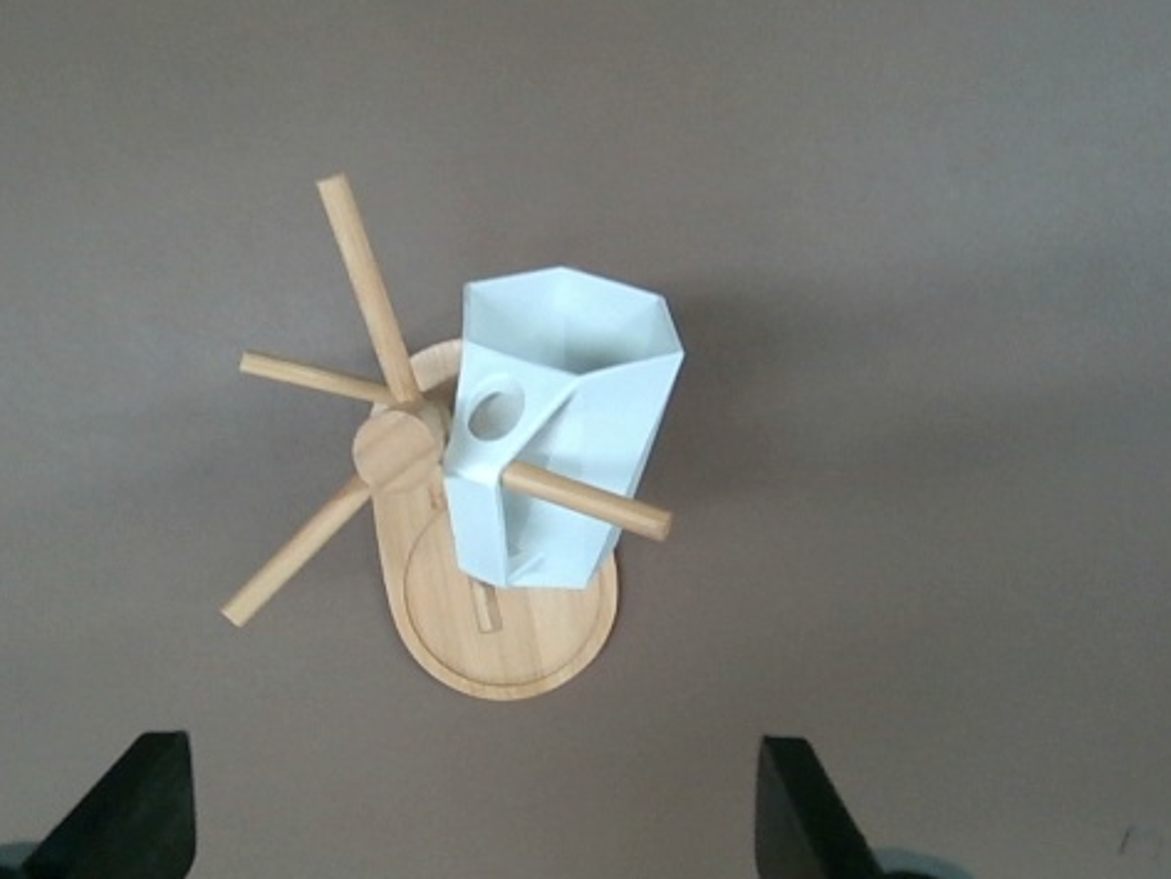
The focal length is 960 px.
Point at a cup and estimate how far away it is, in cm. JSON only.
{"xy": [575, 402], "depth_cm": 32.2}
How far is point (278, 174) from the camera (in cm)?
56.0
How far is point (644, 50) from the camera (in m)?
0.551
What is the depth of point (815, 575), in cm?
58.1
